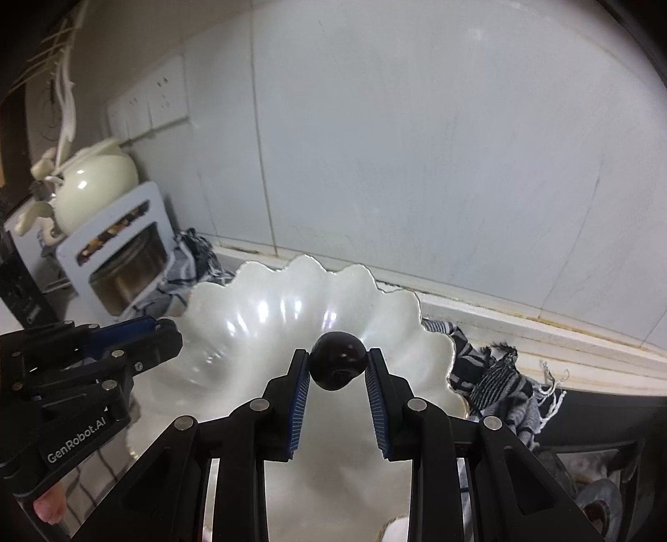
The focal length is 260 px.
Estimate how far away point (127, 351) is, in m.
0.09
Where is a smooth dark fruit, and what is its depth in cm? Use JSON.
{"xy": [337, 360], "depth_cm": 11.2}
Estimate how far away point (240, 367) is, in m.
0.25
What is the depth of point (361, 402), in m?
0.23
